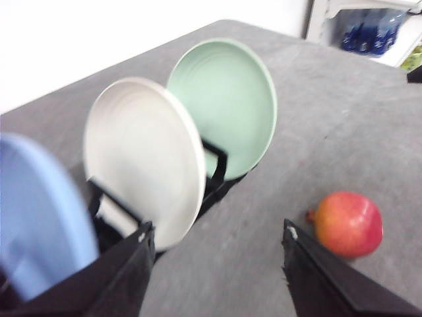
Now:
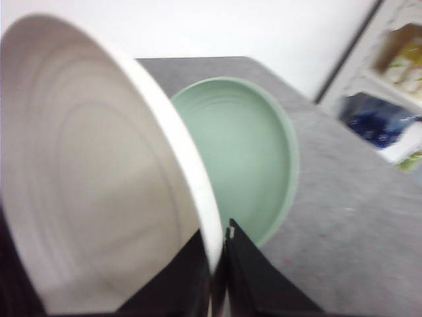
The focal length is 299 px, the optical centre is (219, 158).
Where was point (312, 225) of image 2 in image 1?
[315, 132]
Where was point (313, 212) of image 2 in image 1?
[314, 123]
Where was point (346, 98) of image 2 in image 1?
[330, 21]
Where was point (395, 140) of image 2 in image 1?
[393, 42]
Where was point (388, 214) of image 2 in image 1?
[381, 104]
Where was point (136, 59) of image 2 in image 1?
[132, 59]
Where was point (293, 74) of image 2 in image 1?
[271, 18]
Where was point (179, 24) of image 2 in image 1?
[154, 15]
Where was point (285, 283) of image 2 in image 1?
on the gripper
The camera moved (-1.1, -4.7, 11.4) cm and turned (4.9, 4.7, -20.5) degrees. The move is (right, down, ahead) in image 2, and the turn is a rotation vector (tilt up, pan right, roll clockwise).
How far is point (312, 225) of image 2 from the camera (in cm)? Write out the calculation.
In image 1: (315, 132)
Lens distortion: small
With the camera's turn undone = (315, 132) rotated by (-4.9, -4.7, 20.5) degrees = (288, 188)
Disparity in y = 188 − 225 = -37 px
Pixels from centre = 188 − 158 = 30 px
Depth = (focal length × move down − pixels from centre × move ahead) ÷ disparity = (299 × (-4.7) − 30 × 11.4) ÷ (-37) = (-1405.3 − 342) ÷ (-37) = -1747.3 ÷ (-37) = 47.2 cm
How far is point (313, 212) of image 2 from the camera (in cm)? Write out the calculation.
In image 1: (314, 123)
Lens distortion: small
With the camera's turn undone = (314, 123) rotated by (-4.9, -4.7, 20.5) degrees = (290, 179)
Disparity in y = 179 − 212 = -33 px
Pixels from centre = 179 − 158 = 21 px
Depth = (focal length × move down − pixels from centre × move ahead) ÷ disparity = (299 × (-4.7) − 21 × 11.4) ÷ (-33) = (-1405.3 − 239.4) ÷ (-33) = -1644.7 ÷ (-33) = 49.8 cm
